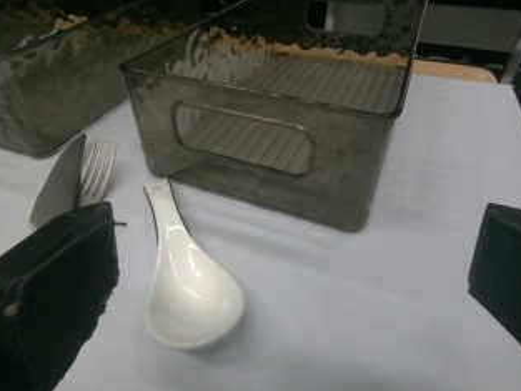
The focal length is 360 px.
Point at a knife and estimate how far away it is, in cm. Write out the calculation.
Location: (57, 198)
Opposite edges: (49, 176), (77, 191)
Apparent size = √((77 - 49)² + (191 - 176)²) = 32 px
Real size ≈ 2.0 cm
Depth = focal length × real size / apparent size = 360 × 2.0 / 32 = 22.5 cm
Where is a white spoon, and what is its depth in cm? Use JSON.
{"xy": [195, 296], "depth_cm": 16.7}
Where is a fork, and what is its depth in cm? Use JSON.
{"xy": [99, 165], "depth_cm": 26.0}
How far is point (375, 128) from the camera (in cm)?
16.4
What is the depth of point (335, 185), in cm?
19.2
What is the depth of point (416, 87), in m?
0.354
